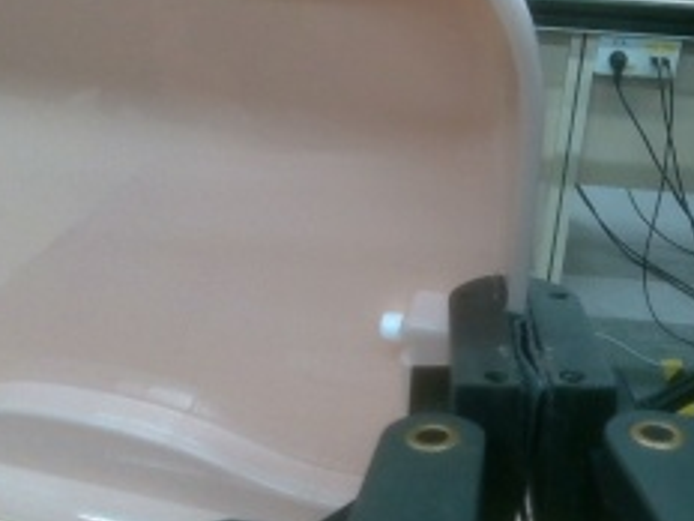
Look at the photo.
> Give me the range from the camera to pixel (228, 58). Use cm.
17 centimetres
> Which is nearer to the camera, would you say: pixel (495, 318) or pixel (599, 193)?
pixel (495, 318)
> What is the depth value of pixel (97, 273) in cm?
20 centimetres
